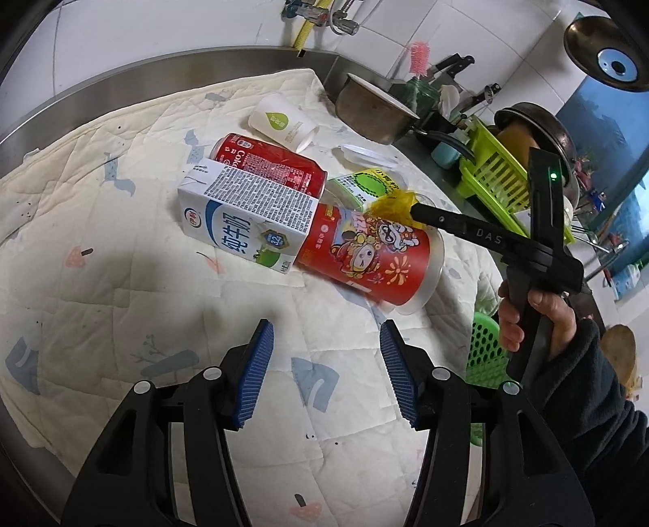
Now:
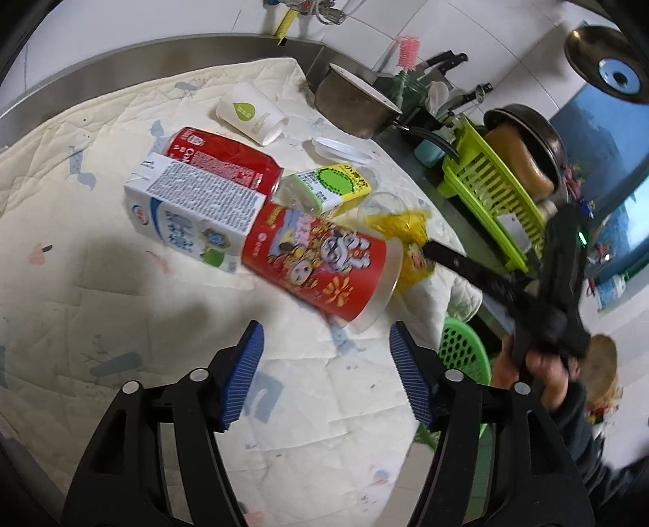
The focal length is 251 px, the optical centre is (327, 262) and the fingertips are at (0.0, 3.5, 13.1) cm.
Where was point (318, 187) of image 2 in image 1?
[357, 190]
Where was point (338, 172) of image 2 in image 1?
[371, 176]
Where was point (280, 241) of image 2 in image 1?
[342, 230]
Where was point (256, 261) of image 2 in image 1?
[317, 254]
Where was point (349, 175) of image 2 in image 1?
[381, 178]
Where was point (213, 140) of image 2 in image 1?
[260, 145]
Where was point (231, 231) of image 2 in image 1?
[293, 232]
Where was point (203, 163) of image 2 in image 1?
[255, 164]
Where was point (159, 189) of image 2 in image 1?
[217, 192]
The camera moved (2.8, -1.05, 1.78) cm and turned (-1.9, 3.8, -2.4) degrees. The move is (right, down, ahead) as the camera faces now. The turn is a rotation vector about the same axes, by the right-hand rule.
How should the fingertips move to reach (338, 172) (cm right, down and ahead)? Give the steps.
In image 1: (371, 176)
Lens distortion: too large to triangulate
Depth ≈ 28.1 cm
Right of the camera ≈ 1.3 cm
Down from the camera ≈ -10.5 cm
From the fingertips = (right, down, depth) - fingertips = (1.3, -10.5, 28.1) - (0.0, 3.5, 13.1) = (1.3, -14.0, 15.0) cm
Between the fingers? no
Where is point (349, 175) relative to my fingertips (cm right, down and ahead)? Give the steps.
In image 1: (381, 178)
Lens distortion: too large to triangulate
Depth ≈ 29.1 cm
Right of the camera ≈ 2.8 cm
Down from the camera ≈ -10.6 cm
From the fingertips = (right, down, depth) - fingertips = (2.8, -10.6, 29.1) - (0.0, 3.5, 13.1) = (2.8, -14.1, 16.0) cm
Between the fingers? no
